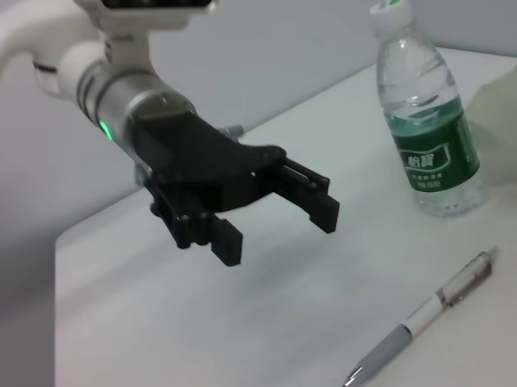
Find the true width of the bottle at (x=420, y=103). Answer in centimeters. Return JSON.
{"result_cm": 5.6}
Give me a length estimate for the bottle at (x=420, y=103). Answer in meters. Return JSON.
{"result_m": 0.180}
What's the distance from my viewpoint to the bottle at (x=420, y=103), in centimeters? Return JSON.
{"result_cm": 45.5}
